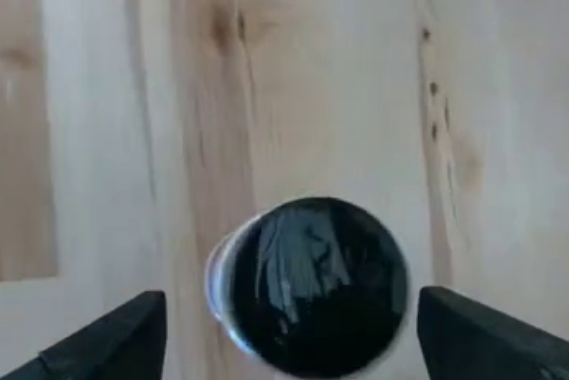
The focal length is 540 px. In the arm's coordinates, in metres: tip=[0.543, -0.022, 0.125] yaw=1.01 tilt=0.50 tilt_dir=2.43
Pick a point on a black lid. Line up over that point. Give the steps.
Black lid: pixel (321, 278)
Going straight down, the gripper lands at: (278, 307)
Gap right in the image ~ 0.011 m
Gap up in the image ~ 0.007 m
Image right, in the arm's axes = (cos(yaw), sin(yaw)) = (cos(1.01), sin(1.01)) = (0.532, 0.847)
Image up, in the arm's axes = (-sin(yaw), cos(yaw)) = (-0.847, 0.532)
Move = gap right * image right + gap up * image up = 0.011 * (0.532, 0.847) + 0.007 * (-0.847, 0.532) = (0.000, 0.013) m
New position = tip + move = (0.543, -0.022) + (0.000, 0.013) = (0.543, -0.009) m
Distance to move = sqrt(0.000**2 + 0.013**2) = 0.013 m
Lined up already (within 0.02 m)? 0.013 < 0.02, so yes
